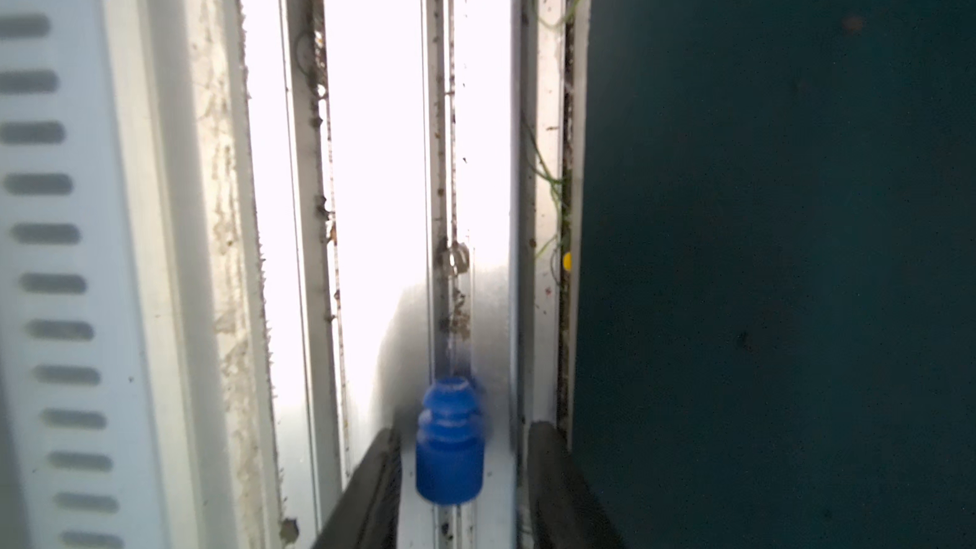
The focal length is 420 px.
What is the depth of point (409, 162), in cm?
8.7
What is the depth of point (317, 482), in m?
0.100
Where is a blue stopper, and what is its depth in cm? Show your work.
Position in the image: (448, 422)
Opposite edges: (417, 441), (484, 441)
Span in pixels = 484 - 417 = 67 px
True span ≈ 1.4 cm
Distance from the camera = focal length · true span / span in pixels = 420 · 1.4 / 67 = 8.8 cm
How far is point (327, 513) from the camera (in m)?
0.101
